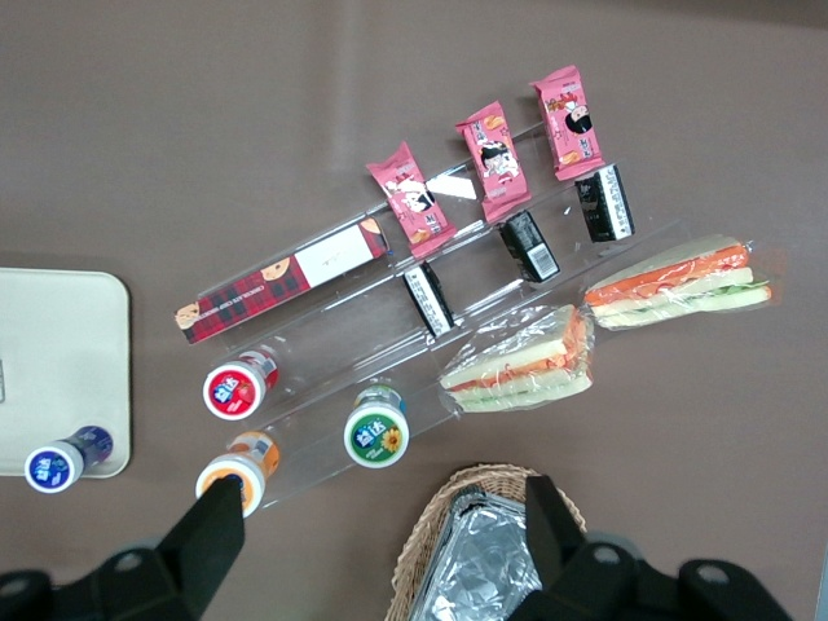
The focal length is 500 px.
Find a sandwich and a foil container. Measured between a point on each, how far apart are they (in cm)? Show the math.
Sandwich: at (703, 274), depth ~ 42.4 cm
Foil container: at (481, 575), depth ~ 62.6 cm
Difference across the image ~ 40.0 cm
Depth difference = 62.6 - 42.4 = 20.2 cm
Straight-line distance = sqrt(difference across the image**2 + depth difference**2) = sqrt(40.0**2 + 20.2**2) = 44.8 cm
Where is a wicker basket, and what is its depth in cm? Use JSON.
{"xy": [501, 479], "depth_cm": 63.5}
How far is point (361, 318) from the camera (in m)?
0.64
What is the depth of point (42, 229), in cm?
62.1
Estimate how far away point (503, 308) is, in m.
0.64
